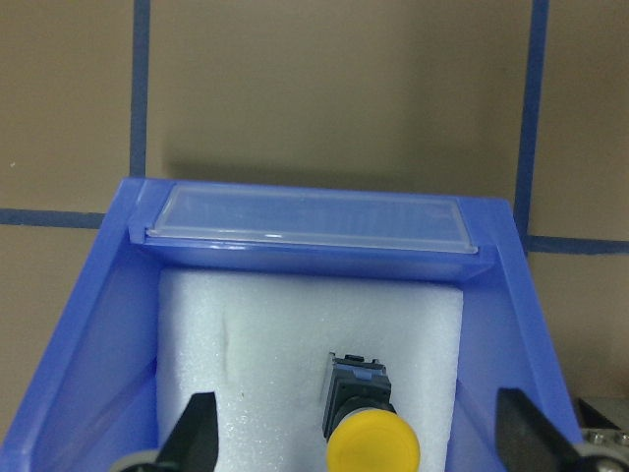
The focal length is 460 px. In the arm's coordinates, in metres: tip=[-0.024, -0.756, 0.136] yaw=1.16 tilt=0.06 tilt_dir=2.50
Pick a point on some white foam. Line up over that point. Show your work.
White foam: at (295, 325)
Spot straight below the gripper: (338, 330)
Gap right in the picture ≈ -0.024 m
Gap up in the picture ≈ 0.003 m
Picture right, in the arm's axes = (cos(yaw), sin(yaw)) = (cos(1.16), sin(1.16)) = (0.399, 0.917)
Picture up, in the arm's axes = (-sin(yaw), cos(yaw)) = (-0.917, 0.399)
Move = gap right × picture right + gap up × picture up = -0.024 × (0.399, 0.917) + 0.003 × (-0.917, 0.399) = (-0.012, -0.021) m
Goal = tip + move = (-0.024, -0.756) + (-0.012, -0.021) = (-0.036, -0.777) m
Distance to move = √((-0.012)² + (-0.021)²) = 0.024 m
Lined up before moving (within 0.02 m)? 0.024 ≥ 0.02, so no
